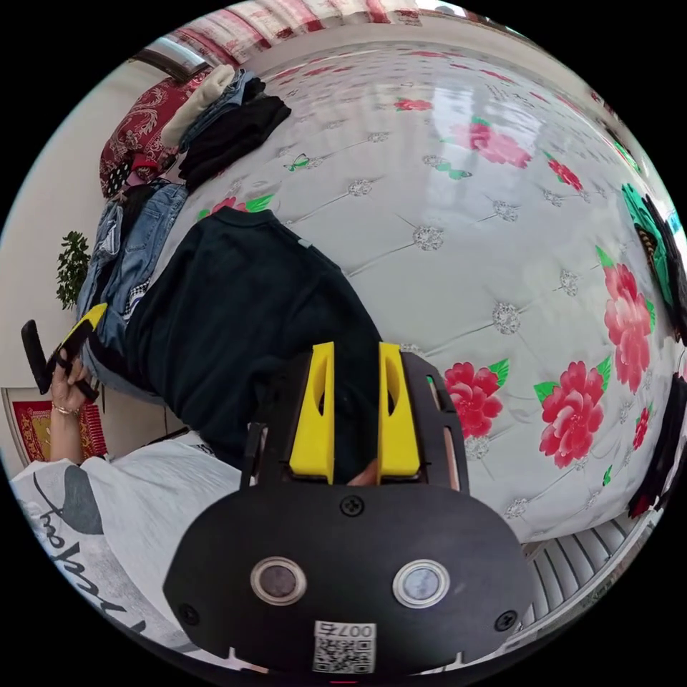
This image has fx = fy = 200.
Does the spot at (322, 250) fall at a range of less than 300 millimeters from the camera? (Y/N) Y.
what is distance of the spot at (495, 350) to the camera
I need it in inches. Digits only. 6.8
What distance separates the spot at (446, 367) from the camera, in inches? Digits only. 7.4
